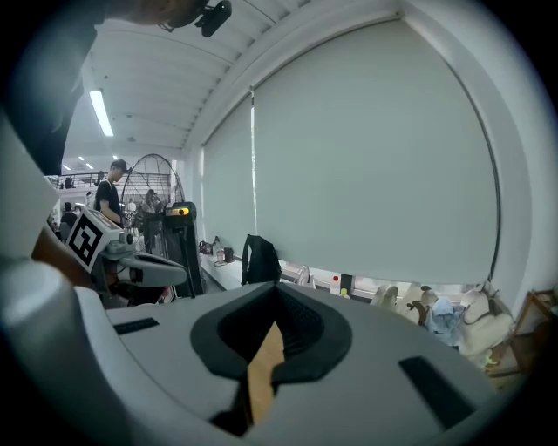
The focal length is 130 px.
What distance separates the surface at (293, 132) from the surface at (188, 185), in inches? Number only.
106.8
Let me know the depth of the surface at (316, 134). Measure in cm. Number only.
81.2
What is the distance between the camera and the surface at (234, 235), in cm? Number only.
164.5
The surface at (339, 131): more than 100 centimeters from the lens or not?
no
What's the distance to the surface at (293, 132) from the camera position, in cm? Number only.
93.9
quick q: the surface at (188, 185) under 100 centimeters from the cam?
no
